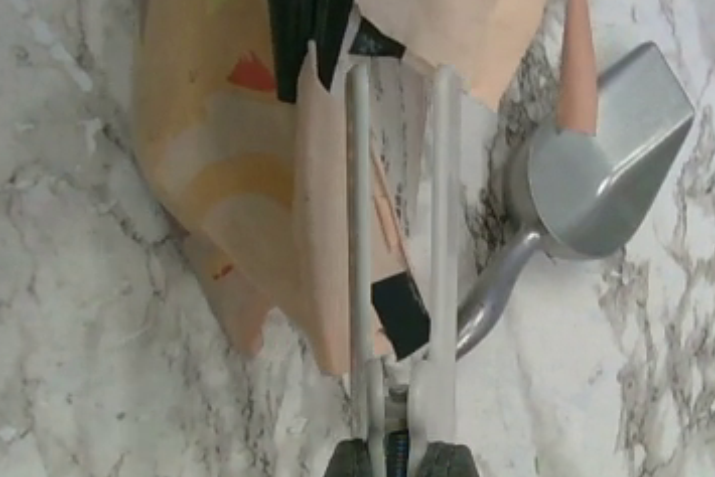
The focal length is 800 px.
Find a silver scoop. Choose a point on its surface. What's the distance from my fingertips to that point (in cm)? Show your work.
Where the fingertips would meet: pixel (406, 455), depth: about 14.9 cm
Silver scoop: pixel (585, 192), depth: about 45.6 cm
Ahead = object depth - fingertip depth = 45.6 - 14.9 = 30.7 cm
Right of the fingertips: about 8.8 cm
Down from the fingertips: about -11.3 cm
Total distance = sqrt(ahead^2 + right^2 + down^2) = sqrt(30.7^2 + 8.8^2 + (-11.3)^2) = 33.9 cm
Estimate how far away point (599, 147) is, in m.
0.46
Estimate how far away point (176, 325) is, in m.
0.35
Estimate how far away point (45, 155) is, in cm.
32.6
